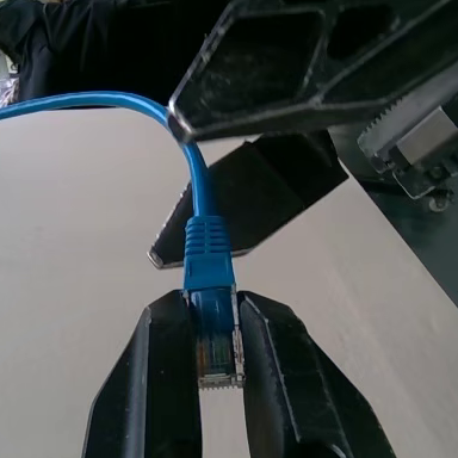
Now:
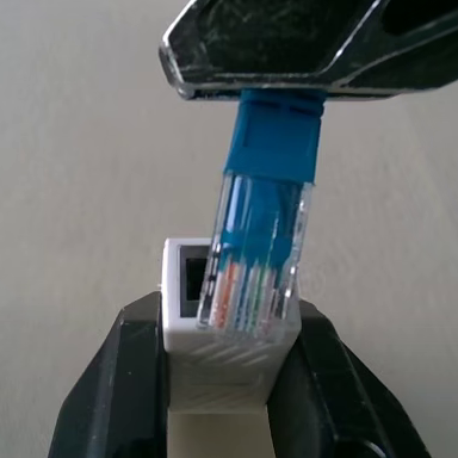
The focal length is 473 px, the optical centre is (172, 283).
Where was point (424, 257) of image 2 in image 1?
[381, 392]
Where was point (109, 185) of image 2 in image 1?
hidden
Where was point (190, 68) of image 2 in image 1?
moved
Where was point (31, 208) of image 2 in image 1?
hidden
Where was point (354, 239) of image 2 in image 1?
hidden
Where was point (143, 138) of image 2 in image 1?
hidden
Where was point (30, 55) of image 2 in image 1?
[91, 305]
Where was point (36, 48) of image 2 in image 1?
[94, 299]
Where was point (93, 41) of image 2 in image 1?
[129, 284]
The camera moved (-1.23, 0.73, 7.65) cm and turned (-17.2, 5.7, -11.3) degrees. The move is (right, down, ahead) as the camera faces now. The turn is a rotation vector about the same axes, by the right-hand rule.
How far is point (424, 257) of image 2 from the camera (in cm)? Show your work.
Same point in image 1: (381, 392)
Lens distortion: small
Corrected for the turn = (381, 392) rotated by (17.2, -5.7, 11.3) degrees = (311, 279)
Disparity in x = 311 - 424 = -113 px
Pixels from centre = 311 - 172 = 139 px
Depth = (focal length * move right - pixels from centre * move ahead) / disparity = (473 * (-1.23) - 139 * 7.65) / (-113) = (-581.79 - 1063.35) / (-113) = -1645.14 / (-113) = 14.6 cm
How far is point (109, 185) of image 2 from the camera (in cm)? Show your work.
Same point in image 1: hidden, so can't triangulate
Estimated depth ≈ 14.1 cm
